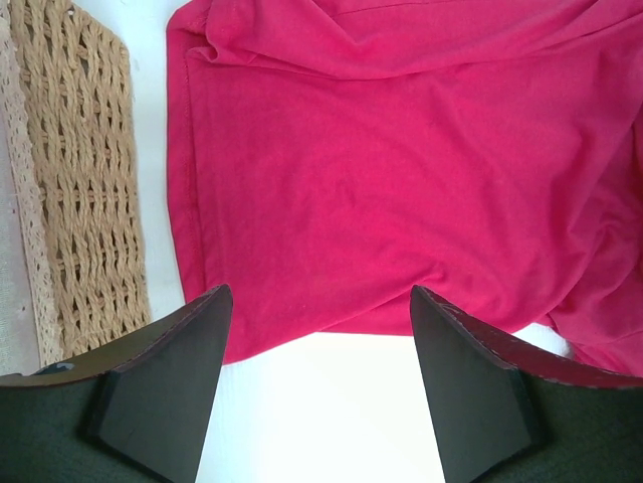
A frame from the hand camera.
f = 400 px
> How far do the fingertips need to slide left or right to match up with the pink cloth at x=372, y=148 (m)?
right by 0.045
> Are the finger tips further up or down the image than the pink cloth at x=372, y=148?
down
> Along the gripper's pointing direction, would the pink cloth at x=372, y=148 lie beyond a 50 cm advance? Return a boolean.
false
